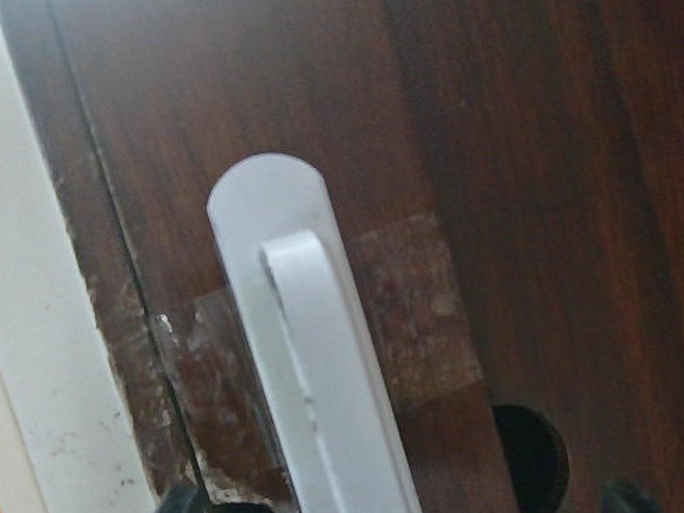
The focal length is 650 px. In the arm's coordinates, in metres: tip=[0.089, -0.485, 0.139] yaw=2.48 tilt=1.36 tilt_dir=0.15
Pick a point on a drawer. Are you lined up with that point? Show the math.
Drawer: at (550, 200)
Where the gripper would land if lowered vertically: (398, 482)
Offset right in the picture ≈ -0.059 m, ignoring height (the point only appears right of the landing spot because of the viewpoint)
Offset up in the picture ≈ 0.016 m
Picture right, in the arm's axes = (cos(yaw), sin(yaw)) = (cos(2.48), sin(2.48)) = (-0.789, 0.614)
Picture up, in the arm's axes = (-sin(yaw), cos(yaw)) = (-0.614, -0.789)
Move = offset right * picture right + offset up * picture up = -0.059 * (-0.789, 0.614) + 0.016 * (-0.614, -0.789) = (0.037, -0.049) m
Target = tip + move = (0.089, -0.485) + (0.037, -0.049) = (0.126, -0.534) m
Length of the move = sqrt(0.037^2 + (-0.049)^2) = 0.061 m
Lined up (within 0.02 m)? 0.061 >= 0.02, so no
